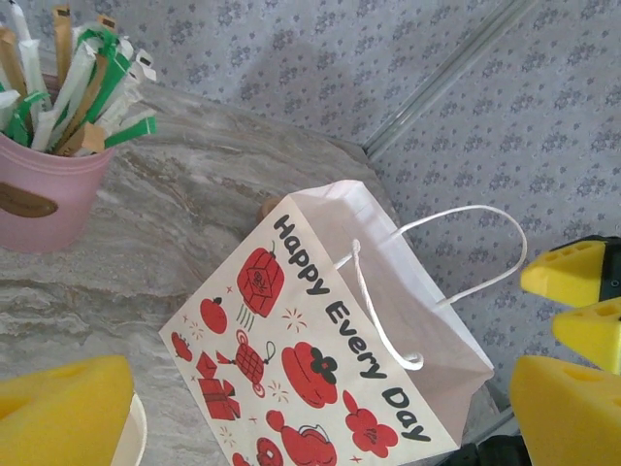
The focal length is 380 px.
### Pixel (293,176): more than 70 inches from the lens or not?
no

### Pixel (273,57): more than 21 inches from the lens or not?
yes

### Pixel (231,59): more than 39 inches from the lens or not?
no

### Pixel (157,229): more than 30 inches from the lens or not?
no

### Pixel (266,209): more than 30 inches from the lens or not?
no

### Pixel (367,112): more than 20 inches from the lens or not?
yes

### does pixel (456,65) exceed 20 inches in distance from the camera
yes

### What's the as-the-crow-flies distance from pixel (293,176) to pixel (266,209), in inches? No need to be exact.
The distance is about 9 inches.

